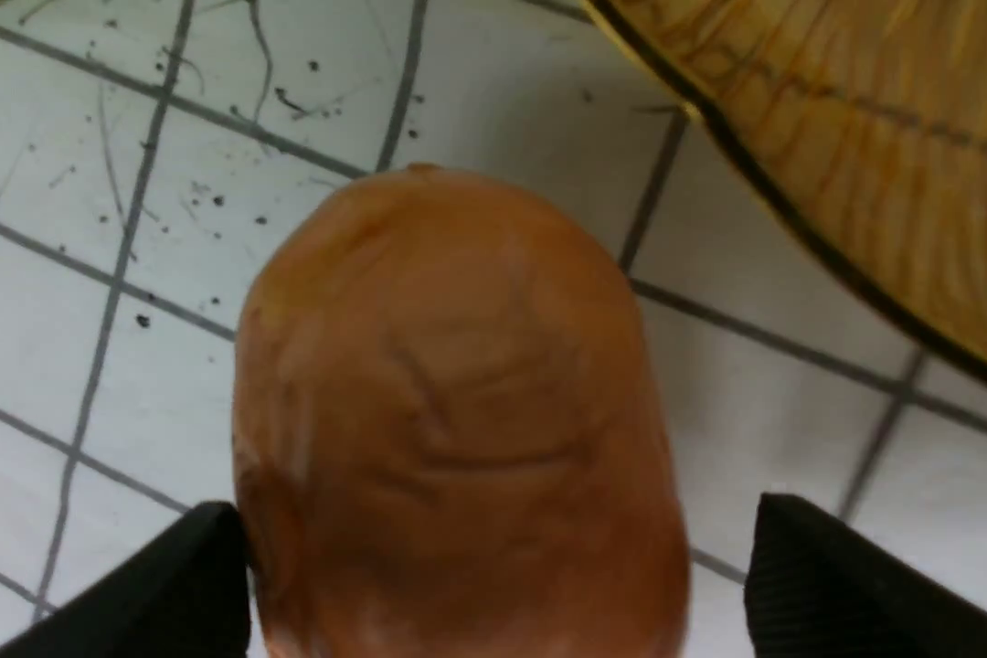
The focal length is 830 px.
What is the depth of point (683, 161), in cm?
13.8
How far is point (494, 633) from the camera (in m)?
0.094
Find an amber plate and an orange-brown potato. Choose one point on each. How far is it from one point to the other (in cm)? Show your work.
Amber plate: pixel (870, 137), depth ~ 12.5 cm
Orange-brown potato: pixel (450, 394), depth ~ 9.4 cm
Offset across the image ~ 7.2 cm
Depth offset = 12.5 - 9.4 = 3.1 cm
Total distance = sqrt(offset across the image**2 + depth offset**2) = sqrt(7.2**2 + 3.1**2) = 7.8 cm
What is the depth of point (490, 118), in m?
0.146
